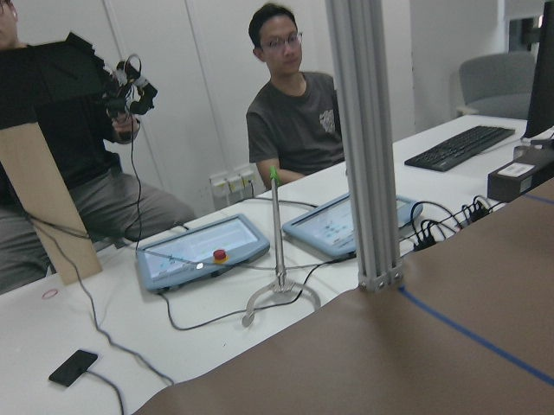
Question: Roughly how much farther back than point [370, 113] is point [49, 391] in meters? Answer in a sentence.
Answer: From the camera, point [49, 391] is more distant than point [370, 113] by 0.12 metres.

Question: So how far away from us is point [144, 311] in this picture in meters? Tell me briefly.
Answer: Judging by eye, point [144, 311] is 0.75 metres from the camera.

Question: Please determine whether point [264, 269] is closer to the camera than point [515, 137]. Reply YES or NO.
Answer: YES

Question: In the actual world, point [515, 224] is how far from point [515, 137] in meters? Tell me briefly.
Answer: The distance from point [515, 224] to point [515, 137] is 0.67 metres.

Question: What is the distance between the camera and point [515, 224] in meters? Tell me briefly.
Answer: The depth of point [515, 224] is 0.64 metres.

Question: How far from the camera would you say point [52, 310] is in meters? Tell me briefly.
Answer: The distance between the lens and point [52, 310] is 0.81 metres.

Question: Say how far point [49, 391] is from point [370, 113]. Give it in meters. Tell me briefly.
Answer: Straight-line distance, point [49, 391] to point [370, 113]: 0.62 metres.

Question: Measure the straight-line distance from point [52, 310] to point [144, 311]. Give it in meters. Tell me briefly.
Answer: From point [52, 310] to point [144, 311] it is 0.21 metres.

